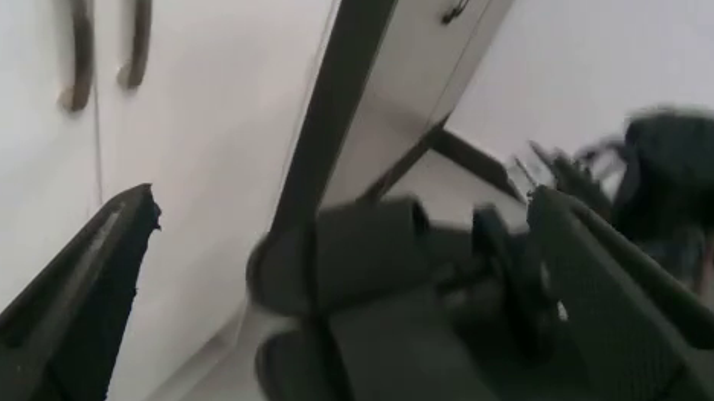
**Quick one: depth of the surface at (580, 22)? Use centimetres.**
Close to 123.5 centimetres.

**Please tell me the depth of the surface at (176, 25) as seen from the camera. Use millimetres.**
Somewhere near 303 millimetres.

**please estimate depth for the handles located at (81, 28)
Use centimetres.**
The depth is 23.4 centimetres.

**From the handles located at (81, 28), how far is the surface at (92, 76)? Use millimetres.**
roughly 27 millimetres

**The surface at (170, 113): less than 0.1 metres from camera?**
no

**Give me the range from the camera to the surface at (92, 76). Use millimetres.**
Approximately 251 millimetres.

